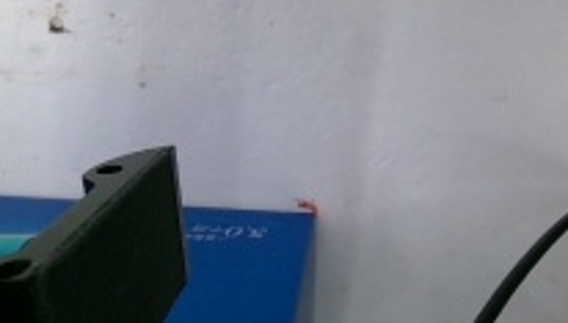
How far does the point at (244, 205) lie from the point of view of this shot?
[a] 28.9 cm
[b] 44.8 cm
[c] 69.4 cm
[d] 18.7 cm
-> a
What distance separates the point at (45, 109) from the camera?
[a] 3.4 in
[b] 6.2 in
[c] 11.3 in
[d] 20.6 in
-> c
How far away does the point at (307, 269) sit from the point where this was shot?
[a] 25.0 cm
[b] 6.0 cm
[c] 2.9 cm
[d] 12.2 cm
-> a
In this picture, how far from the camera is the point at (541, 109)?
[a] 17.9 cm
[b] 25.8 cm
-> b
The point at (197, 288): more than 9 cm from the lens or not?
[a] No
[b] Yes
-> b
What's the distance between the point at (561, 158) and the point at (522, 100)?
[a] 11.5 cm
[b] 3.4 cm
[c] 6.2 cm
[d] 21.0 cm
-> b
